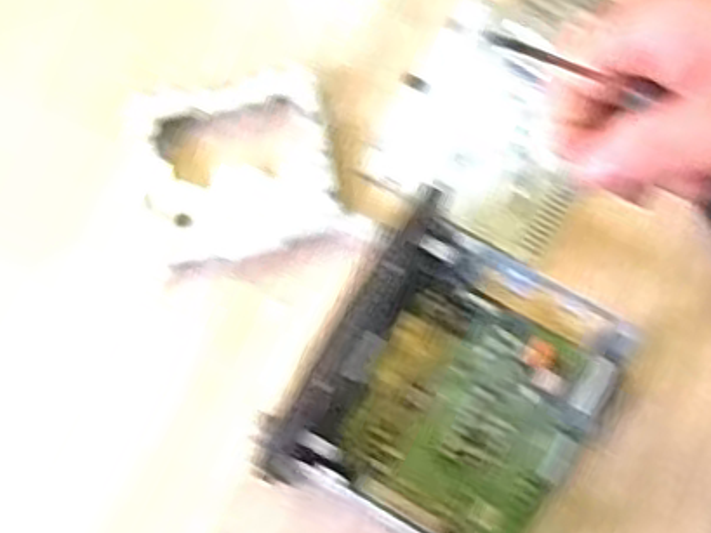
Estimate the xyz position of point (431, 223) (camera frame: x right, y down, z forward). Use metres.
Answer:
(0.049, -0.028, 0.649)

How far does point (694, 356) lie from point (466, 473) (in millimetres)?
183

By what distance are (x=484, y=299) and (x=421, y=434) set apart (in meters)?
0.104

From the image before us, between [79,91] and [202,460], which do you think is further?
[79,91]

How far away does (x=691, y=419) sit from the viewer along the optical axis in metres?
0.708

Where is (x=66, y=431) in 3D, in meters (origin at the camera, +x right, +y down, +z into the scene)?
(-0.218, 0.125, 0.768)

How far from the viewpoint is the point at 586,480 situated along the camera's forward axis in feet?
2.277

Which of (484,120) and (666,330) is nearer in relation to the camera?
(666,330)

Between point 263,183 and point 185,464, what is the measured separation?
8.45 inches

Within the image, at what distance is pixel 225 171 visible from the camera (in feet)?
2.542

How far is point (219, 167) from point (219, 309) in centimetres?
10.8

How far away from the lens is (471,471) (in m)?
0.690

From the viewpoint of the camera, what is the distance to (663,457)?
70.2 centimetres

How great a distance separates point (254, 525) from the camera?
701 mm

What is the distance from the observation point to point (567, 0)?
824 millimetres

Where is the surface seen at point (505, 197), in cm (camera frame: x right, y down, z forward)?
(11.0, -5.1, 74.7)

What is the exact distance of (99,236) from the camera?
82.4cm

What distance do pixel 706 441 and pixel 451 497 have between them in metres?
0.186

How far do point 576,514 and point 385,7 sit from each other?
428 millimetres

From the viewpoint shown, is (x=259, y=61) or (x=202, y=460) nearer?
(x=202, y=460)

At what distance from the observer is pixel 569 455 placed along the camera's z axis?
0.681 metres
